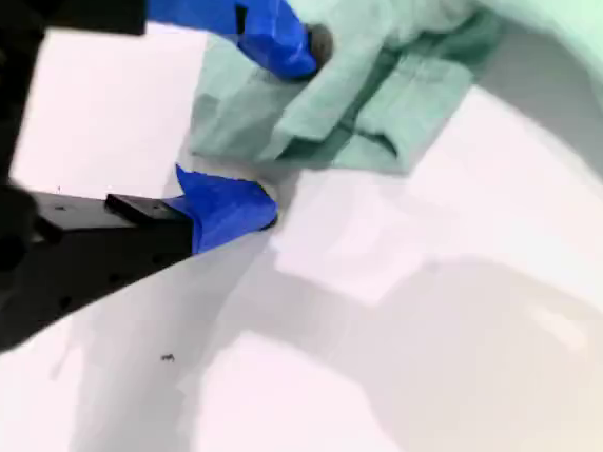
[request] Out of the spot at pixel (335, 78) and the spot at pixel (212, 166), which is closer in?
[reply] The spot at pixel (335, 78).
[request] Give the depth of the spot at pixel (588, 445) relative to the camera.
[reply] 3.5 inches.
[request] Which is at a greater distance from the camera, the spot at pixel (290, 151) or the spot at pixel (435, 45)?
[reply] The spot at pixel (290, 151).
